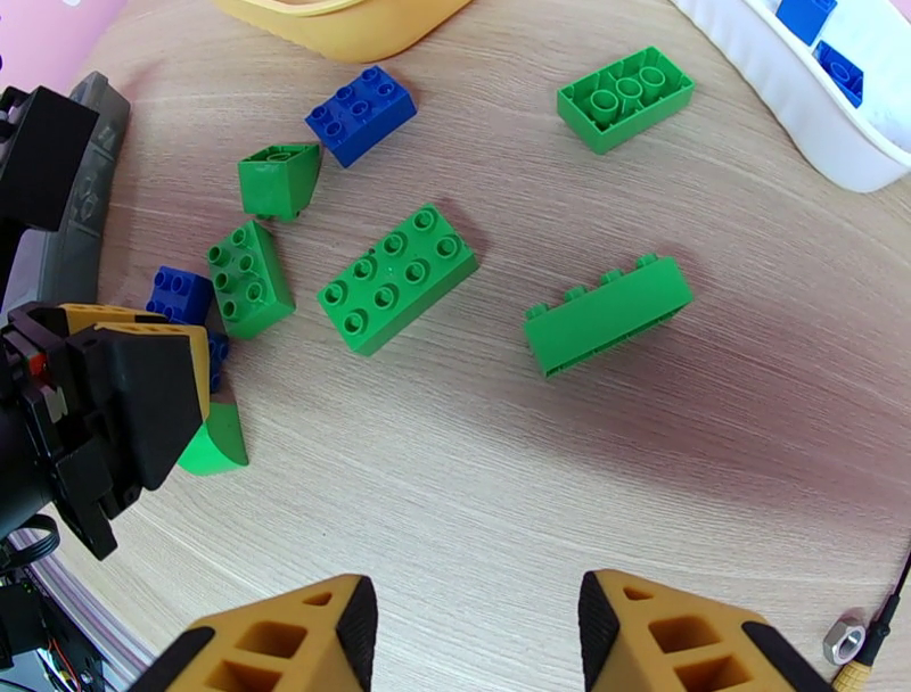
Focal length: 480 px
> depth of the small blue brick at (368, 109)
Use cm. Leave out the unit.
20.3
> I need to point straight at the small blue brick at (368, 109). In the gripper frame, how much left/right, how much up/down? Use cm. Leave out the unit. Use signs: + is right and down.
(-5.1, -9.8)
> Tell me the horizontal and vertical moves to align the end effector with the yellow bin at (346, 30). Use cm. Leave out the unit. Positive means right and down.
(-6.4, -14.5)
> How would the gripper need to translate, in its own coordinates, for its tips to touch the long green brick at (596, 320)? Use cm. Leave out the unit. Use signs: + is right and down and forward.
(4.2, -2.1, 9.7)
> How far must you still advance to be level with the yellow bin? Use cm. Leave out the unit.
18.9
